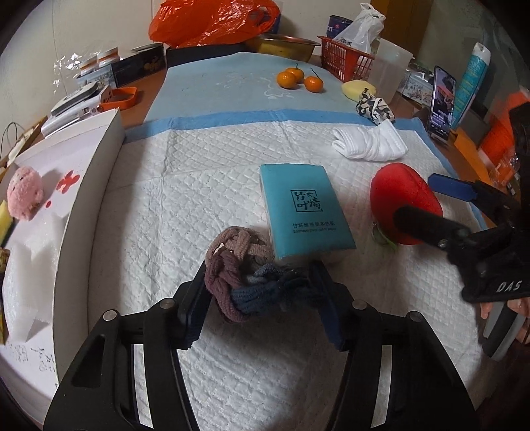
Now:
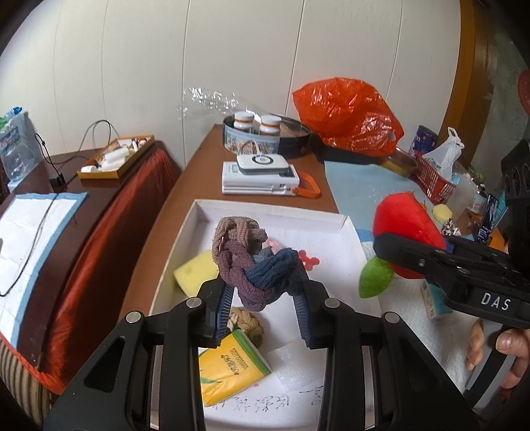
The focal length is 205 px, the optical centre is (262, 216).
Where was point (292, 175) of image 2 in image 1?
[97, 93]
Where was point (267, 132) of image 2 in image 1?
[104, 65]
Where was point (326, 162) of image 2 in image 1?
[171, 68]
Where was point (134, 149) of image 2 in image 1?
[30, 136]
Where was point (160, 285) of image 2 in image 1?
out of view
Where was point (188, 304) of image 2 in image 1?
on the gripper
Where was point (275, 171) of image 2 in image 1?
[79, 99]
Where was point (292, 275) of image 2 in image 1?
on the gripper
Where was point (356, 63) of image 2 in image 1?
out of view
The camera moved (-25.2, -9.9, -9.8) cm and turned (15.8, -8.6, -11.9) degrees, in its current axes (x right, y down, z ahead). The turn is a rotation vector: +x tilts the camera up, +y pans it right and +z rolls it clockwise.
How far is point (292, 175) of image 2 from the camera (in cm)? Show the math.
Same point in image 1: (97, 93)
Lens distortion: too large to triangulate
Depth ≈ 39.1 cm
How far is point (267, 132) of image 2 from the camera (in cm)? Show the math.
Same point in image 1: (104, 65)
Lens distortion: too large to triangulate
Depth ≈ 48.4 cm
